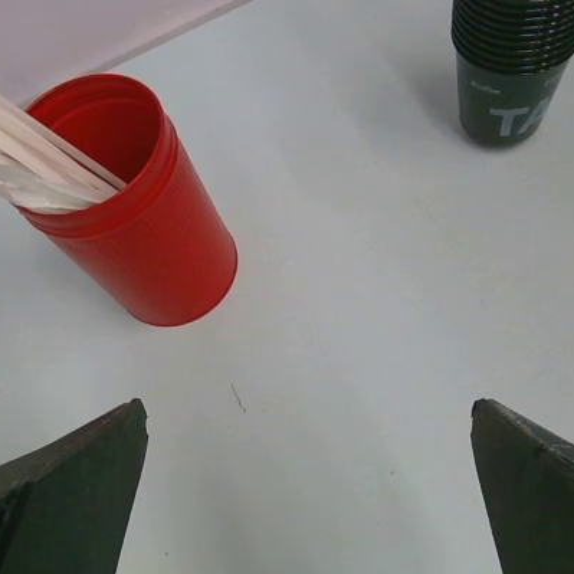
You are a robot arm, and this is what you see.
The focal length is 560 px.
> Tell me the sideways offset of the red cup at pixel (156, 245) relative to the end effector. Answer in millimetres. No need to be exact.
About 97 millimetres to the left, I think.
> how far forward must the claw go to be level with the red cup
Answer in millimetres. No need to be exact.
Approx. 197 millimetres.
